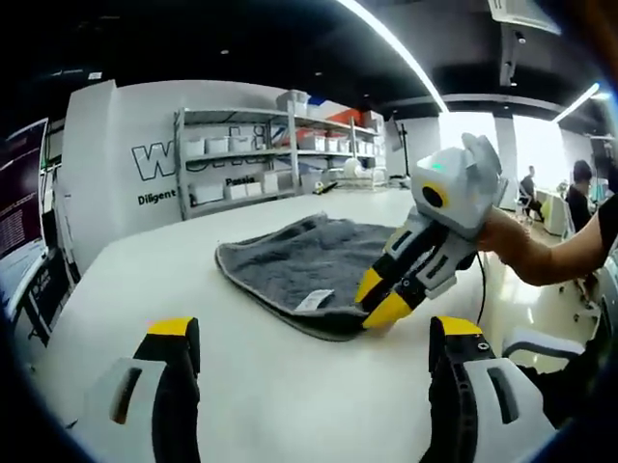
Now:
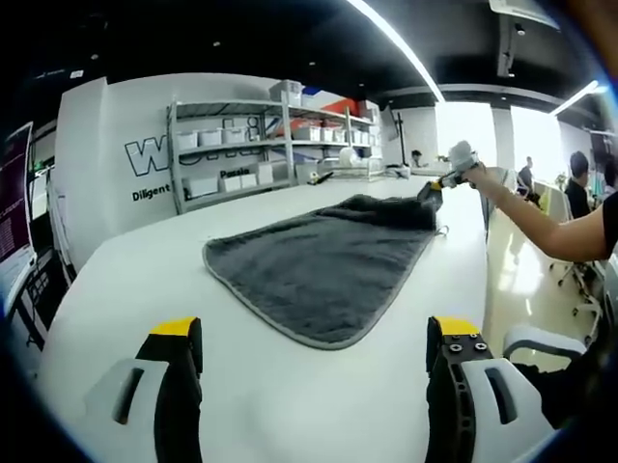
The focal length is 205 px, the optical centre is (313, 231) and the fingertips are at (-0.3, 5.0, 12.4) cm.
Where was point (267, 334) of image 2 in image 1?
[276, 334]
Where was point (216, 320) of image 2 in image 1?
[224, 322]
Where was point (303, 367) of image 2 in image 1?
[307, 369]
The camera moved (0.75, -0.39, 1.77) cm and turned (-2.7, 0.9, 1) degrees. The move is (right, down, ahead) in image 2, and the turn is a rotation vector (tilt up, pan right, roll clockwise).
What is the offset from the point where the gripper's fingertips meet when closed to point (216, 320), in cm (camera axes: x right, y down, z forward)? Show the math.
Same point in image 1: (224, 322)
Lens distortion: too large to triangulate
Depth by eye ~ 20.5 cm
Right of the camera ~ -11.3 cm
Down from the camera ~ 10.4 cm
From the fingertips = (right, down, depth) - fingertips = (-11.3, 10.4, 20.5) - (-0.3, 5.0, 12.4) = (-11.0, 5.4, 8.1) cm
Between the fingers? no
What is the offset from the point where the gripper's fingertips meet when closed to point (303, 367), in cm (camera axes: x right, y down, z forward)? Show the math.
Same point in image 1: (307, 369)
Lens distortion: too large to triangulate
Depth by eye ~ 14.7 cm
Right of the camera ~ -0.8 cm
Down from the camera ~ 11.5 cm
From the fingertips = (right, down, depth) - fingertips = (-0.8, 11.5, 14.7) - (-0.3, 5.0, 12.4) = (-0.5, 6.5, 2.3) cm
Between the fingers? no
